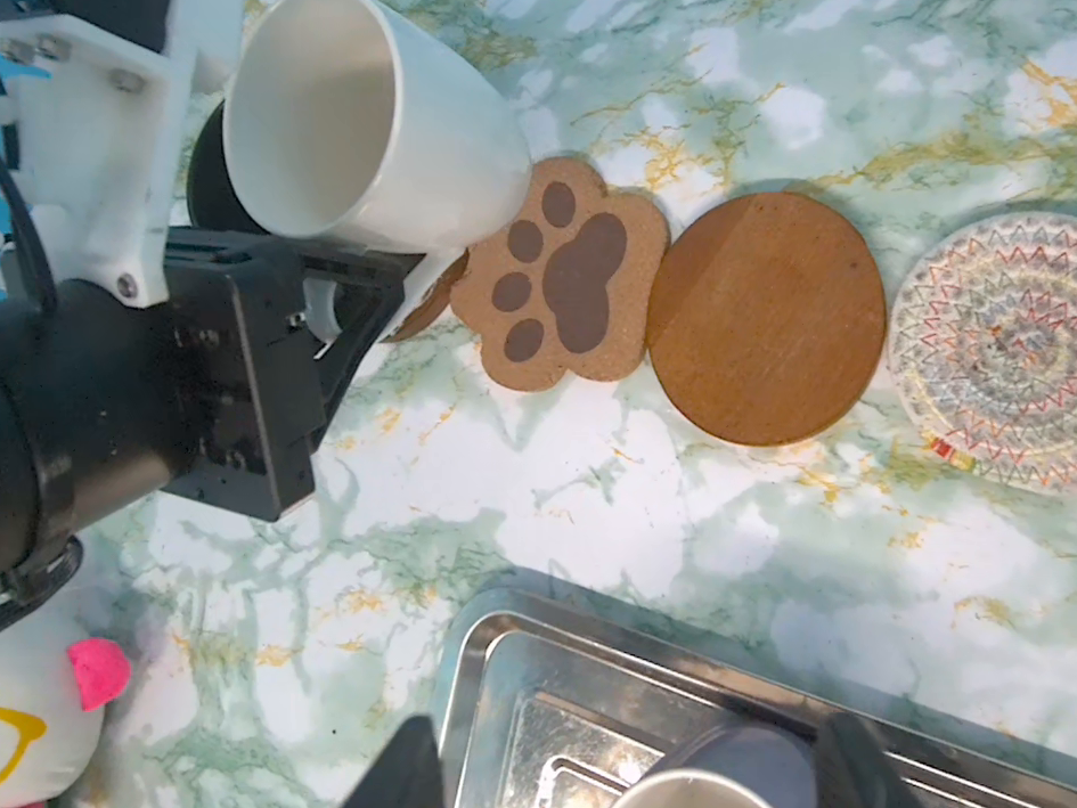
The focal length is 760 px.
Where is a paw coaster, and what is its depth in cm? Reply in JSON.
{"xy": [560, 282], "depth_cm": 39.9}
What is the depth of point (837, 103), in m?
0.363
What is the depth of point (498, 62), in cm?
44.6
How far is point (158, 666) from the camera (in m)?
0.467
